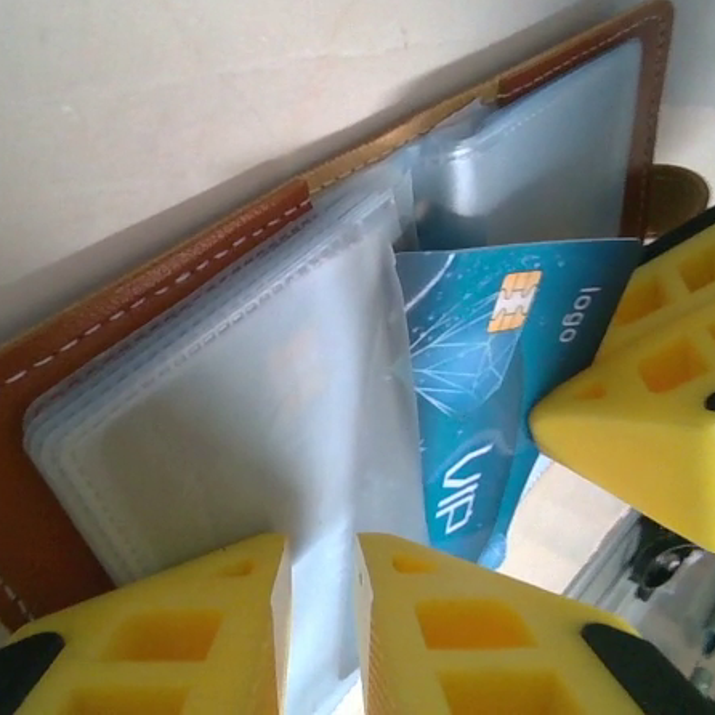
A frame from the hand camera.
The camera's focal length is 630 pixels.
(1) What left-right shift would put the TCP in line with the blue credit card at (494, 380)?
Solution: Roughly 3 cm to the right.
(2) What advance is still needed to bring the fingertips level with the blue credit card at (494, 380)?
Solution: 3 cm ahead.
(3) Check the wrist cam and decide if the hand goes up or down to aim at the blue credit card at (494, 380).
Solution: Up, toward the blue credit card at (494, 380).
